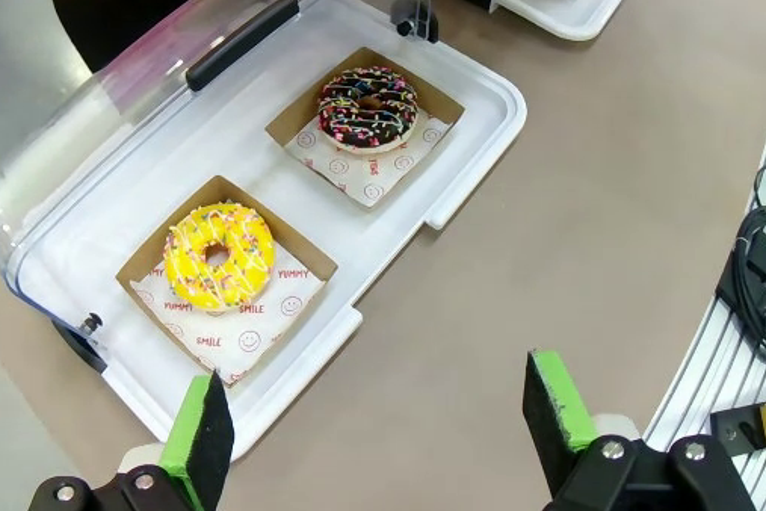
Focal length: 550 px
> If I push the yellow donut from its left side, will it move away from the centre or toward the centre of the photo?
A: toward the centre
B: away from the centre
A
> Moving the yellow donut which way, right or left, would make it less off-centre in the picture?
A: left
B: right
B
